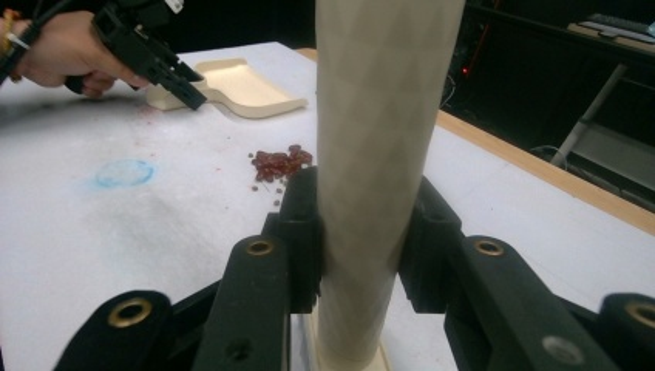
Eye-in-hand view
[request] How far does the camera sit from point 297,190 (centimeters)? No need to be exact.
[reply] 9 cm.
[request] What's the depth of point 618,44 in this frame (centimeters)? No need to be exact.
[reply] 86 cm.
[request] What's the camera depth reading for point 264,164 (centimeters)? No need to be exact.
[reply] 36 cm.
